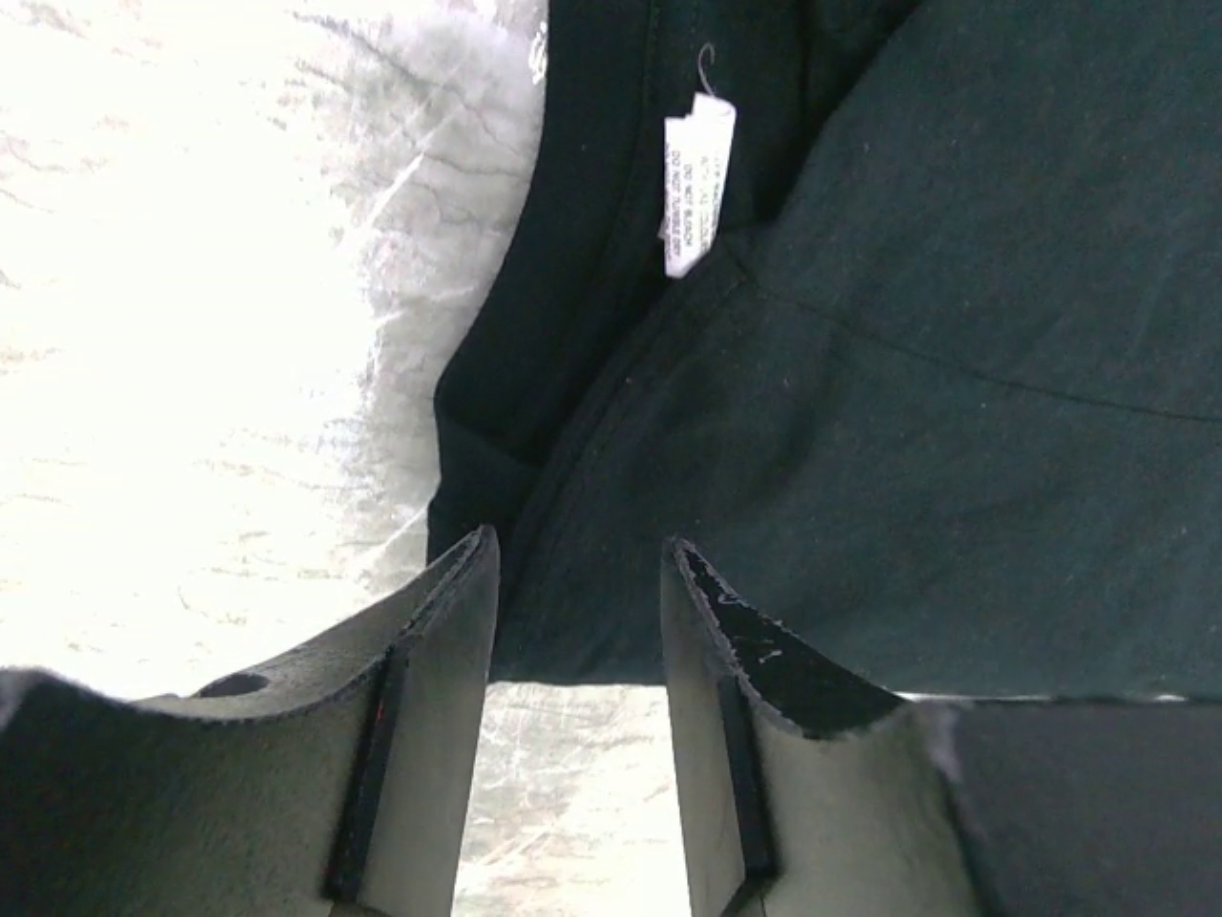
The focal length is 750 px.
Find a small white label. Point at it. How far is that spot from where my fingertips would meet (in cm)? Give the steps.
Where the fingertips would meet: at (578, 552), depth ≈ 14.9 cm
Small white label: at (697, 138), depth ≈ 13.6 cm
Ahead = object depth - fingertip depth = 13.6 - 14.9 = -1.3 cm
Right of the fingertips ≈ 2.2 cm
Down from the fingertips ≈ -7.7 cm
Distance = sqrt(ahead^2 + right^2 + down^2) = sqrt((-1.3)^2 + 2.2^2 + (-7.7)^2) = 8.1 cm
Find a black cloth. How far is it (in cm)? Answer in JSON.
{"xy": [923, 405], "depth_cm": 17.6}
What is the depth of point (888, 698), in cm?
7.4
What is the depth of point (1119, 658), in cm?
21.9
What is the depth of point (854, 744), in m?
0.042
